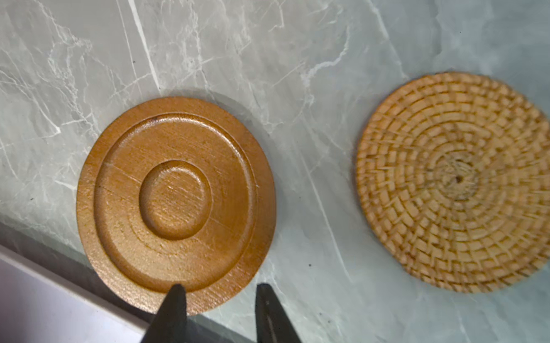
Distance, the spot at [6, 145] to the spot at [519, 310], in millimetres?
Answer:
around 302 mm
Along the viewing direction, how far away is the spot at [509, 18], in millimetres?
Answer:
around 182 mm
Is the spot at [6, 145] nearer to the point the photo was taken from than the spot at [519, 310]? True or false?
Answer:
true
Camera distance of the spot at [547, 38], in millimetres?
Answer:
around 184 mm
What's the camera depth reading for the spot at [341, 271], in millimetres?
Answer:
around 170 mm
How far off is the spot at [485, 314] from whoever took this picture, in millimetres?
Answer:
around 179 mm
